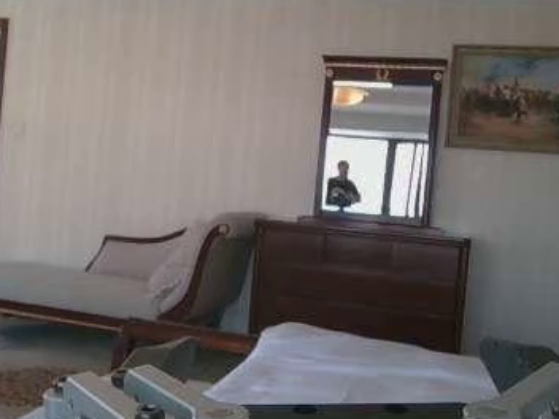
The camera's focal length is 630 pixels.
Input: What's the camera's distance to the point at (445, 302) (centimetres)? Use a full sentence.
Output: The estimated depth of the point at (445, 302) from the camera is 317.8 centimetres.
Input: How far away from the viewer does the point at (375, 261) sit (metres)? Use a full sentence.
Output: From the viewpoint of this photo, the point at (375, 261) is 3.271 metres away.
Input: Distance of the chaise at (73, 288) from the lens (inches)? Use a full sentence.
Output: The distance from the camera to the chaise at (73, 288) is 141.2 inches.
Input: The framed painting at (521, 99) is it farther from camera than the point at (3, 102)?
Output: No.
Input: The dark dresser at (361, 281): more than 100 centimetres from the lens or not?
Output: Yes.
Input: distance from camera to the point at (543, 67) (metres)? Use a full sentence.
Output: The z-distance from the camera to the point at (543, 67) is 3.469 metres.
